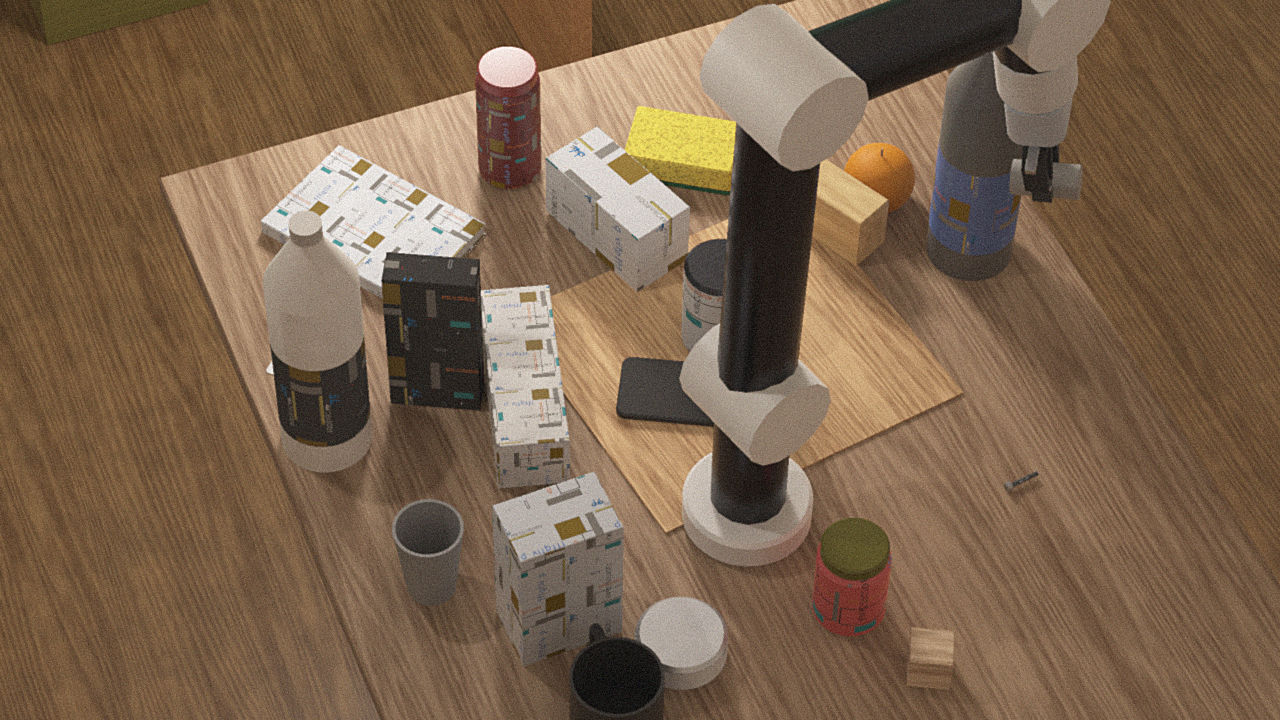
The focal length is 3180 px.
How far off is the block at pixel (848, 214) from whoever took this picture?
Around 3.18 meters.
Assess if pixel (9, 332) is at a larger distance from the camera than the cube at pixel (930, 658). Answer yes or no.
Yes.
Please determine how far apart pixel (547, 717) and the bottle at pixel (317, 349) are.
Around 0.40 meters.
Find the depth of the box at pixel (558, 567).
Around 2.82 meters.
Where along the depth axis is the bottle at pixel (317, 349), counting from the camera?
Around 2.91 meters.
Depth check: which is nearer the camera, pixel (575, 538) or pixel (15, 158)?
Pixel (575, 538).
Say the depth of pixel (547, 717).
Around 2.88 meters.
